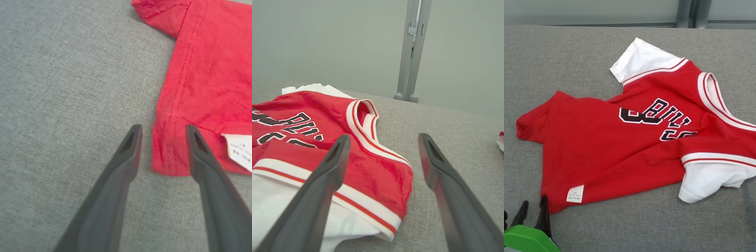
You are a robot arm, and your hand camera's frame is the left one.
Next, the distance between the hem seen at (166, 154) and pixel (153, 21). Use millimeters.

127 mm

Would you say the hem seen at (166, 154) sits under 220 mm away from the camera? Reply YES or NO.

YES

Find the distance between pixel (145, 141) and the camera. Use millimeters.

128 mm

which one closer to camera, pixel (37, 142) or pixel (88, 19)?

pixel (37, 142)

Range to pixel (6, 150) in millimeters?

124 mm

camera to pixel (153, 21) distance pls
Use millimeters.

159 mm

